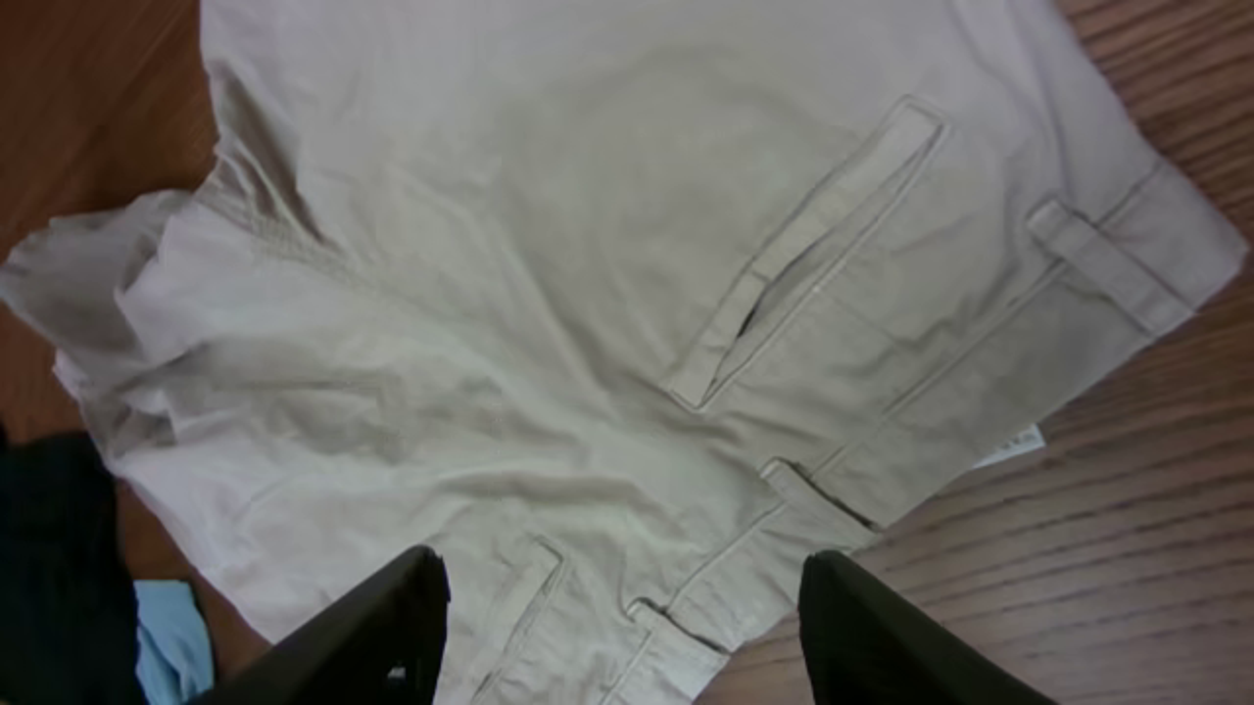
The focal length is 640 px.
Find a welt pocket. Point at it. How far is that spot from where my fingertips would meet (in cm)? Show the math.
Where the fingertips would meet: pixel (619, 583), depth ≈ 9.5 cm
Welt pocket: pixel (855, 196), depth ≈ 24.5 cm
Ahead = object depth − fingertip depth = 24.5 − 9.5 = 15.0 cm
Right of the fingertips ≈ 9.1 cm
Down from the fingertips ≈ -9.4 cm
Total distance = √(ahead² + right² + down²) = √(15.0² + 9.1² + (-9.4)²) = 19.9 cm
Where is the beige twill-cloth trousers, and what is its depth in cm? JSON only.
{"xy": [624, 277], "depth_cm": 29.4}
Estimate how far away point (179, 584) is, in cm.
51.1
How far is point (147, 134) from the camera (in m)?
0.408
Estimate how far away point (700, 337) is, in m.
0.284
